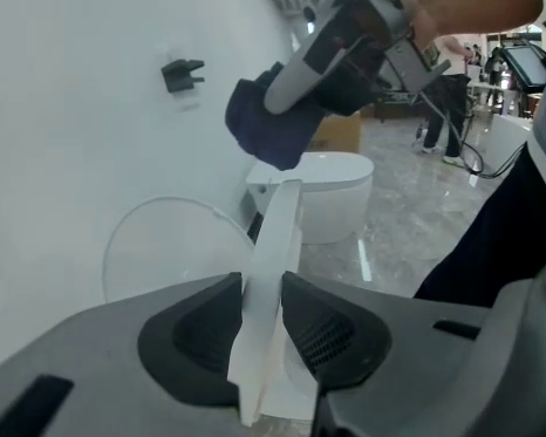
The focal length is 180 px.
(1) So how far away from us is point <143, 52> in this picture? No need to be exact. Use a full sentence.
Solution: The range from the camera to point <143, 52> is 34 cm.
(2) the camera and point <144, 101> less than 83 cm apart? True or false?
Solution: True
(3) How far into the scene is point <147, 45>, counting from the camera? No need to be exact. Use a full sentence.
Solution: The camera is separated from point <147, 45> by 34 cm.
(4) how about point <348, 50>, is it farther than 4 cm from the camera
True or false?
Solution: True
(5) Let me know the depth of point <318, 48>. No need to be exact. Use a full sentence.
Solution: Along the camera's viewing axis, point <318, 48> is 9 cm out.
